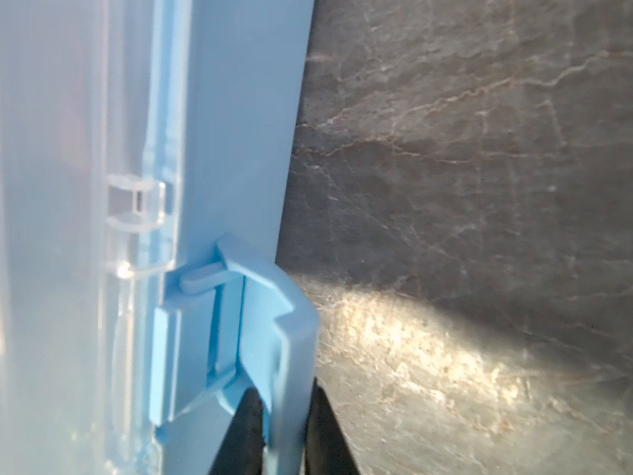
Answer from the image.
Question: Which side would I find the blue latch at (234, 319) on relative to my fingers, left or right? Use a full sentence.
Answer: With the gripper as reference, the blue latch at (234, 319) sits to the left.

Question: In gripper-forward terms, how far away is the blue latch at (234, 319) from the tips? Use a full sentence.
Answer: Measured along the approach axis, the fingertips are short of the blue latch at (234, 319) by 14 mm.

